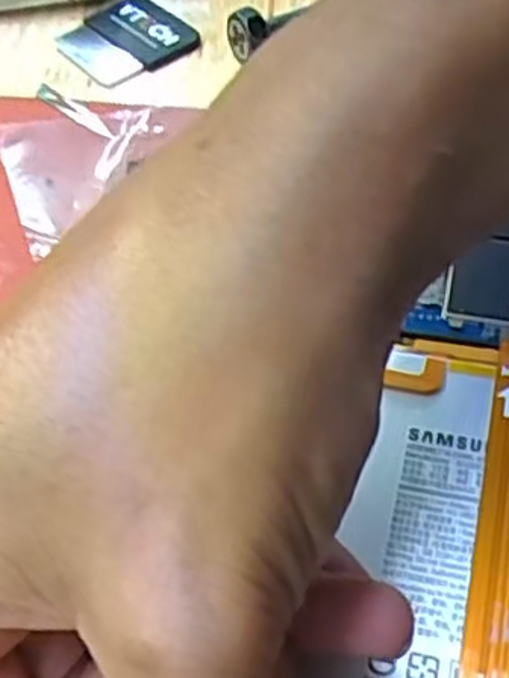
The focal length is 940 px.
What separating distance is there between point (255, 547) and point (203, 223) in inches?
1.70

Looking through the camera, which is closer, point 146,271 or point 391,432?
point 146,271

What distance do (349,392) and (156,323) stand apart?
1.11 inches

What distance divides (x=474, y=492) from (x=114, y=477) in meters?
0.11

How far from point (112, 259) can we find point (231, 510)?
0.123 feet

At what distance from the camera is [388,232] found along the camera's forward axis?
13.1cm

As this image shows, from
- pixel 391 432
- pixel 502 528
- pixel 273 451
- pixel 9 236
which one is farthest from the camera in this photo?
pixel 9 236

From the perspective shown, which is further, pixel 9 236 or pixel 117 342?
pixel 9 236

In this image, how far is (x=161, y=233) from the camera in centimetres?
12.8

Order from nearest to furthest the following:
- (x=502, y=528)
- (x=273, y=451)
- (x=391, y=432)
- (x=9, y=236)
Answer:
(x=273, y=451) < (x=502, y=528) < (x=391, y=432) < (x=9, y=236)

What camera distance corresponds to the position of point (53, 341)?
0.420 ft

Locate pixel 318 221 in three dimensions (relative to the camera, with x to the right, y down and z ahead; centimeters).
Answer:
(0.9, -1.5, 12.7)

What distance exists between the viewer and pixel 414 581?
18.9 cm

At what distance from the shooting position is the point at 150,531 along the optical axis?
120 mm

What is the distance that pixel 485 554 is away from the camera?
0.630 feet

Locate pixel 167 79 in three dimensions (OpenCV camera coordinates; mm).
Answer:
(-30, -88, 333)

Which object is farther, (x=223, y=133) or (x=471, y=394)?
(x=471, y=394)

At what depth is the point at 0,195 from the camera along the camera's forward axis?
0.28 metres

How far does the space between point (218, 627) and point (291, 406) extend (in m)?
0.03

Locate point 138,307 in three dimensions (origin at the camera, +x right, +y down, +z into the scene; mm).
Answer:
(-15, -4, 124)

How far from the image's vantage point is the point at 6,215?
0.28m

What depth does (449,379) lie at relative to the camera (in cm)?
22.5

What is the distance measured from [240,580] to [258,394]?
0.96 inches
